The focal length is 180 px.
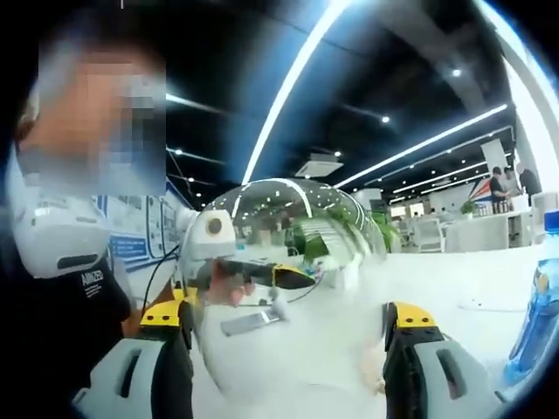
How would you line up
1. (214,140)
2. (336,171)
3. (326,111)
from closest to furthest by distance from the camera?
1. (326,111)
2. (214,140)
3. (336,171)

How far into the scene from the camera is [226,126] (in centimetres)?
264.8

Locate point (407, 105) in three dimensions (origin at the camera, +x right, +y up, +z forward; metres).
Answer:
(1.960, 1.794, 2.132)

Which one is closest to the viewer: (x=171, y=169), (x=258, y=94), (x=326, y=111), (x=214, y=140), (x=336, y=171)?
(x=258, y=94)

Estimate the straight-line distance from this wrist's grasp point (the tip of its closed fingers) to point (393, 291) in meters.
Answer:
0.55

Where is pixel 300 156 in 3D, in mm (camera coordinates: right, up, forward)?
(286, 1279, 3886)

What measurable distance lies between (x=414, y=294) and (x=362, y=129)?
3241 mm

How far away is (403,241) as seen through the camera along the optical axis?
4073 mm

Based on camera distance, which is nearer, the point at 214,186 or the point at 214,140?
the point at 214,140

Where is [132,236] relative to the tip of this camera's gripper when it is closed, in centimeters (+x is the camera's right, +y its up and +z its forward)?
(-201.4, -22.5, 163.7)

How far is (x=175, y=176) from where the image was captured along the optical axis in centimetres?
385.8

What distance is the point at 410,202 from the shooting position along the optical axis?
4661mm

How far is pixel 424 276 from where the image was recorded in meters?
0.55

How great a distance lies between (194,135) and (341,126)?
2595mm

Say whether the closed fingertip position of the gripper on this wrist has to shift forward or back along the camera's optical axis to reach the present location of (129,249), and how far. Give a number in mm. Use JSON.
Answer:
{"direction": "forward", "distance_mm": 1521}

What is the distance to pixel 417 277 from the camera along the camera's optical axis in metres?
0.57

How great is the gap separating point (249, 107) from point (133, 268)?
2.68 metres

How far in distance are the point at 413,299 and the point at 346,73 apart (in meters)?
2.52

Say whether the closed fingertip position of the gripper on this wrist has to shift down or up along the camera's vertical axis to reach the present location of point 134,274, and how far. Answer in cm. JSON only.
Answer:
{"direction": "down", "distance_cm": 67.2}

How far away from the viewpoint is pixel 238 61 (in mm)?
1504

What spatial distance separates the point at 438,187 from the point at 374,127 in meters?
3.36

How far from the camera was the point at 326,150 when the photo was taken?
3653 mm

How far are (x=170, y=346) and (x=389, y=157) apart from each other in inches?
183.70

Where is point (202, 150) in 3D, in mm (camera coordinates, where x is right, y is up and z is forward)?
(-1663, 1274, 3207)

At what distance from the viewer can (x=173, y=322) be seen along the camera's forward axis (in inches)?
2.59

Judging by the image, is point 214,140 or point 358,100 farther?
point 214,140

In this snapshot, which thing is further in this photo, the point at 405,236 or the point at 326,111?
the point at 405,236
